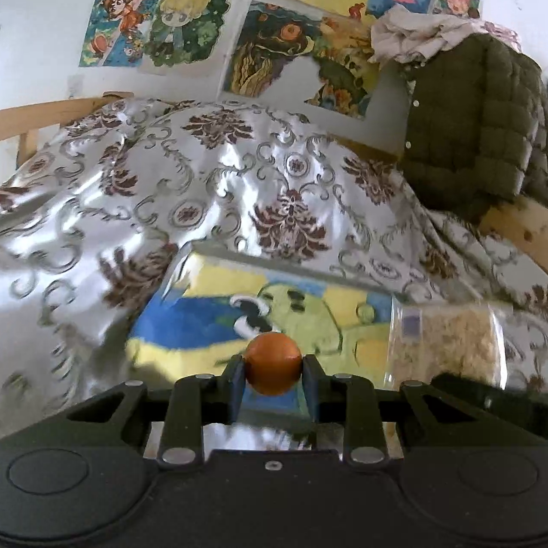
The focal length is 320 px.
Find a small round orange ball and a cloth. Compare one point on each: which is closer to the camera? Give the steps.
Small round orange ball: pixel (271, 357), depth: about 14.0 cm
Cloth: pixel (42, 267), depth: about 25.7 cm
Depths: 14.0 < 25.7
Closer: small round orange ball
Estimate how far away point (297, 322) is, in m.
0.406
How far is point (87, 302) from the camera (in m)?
0.290
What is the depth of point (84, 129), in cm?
58.7
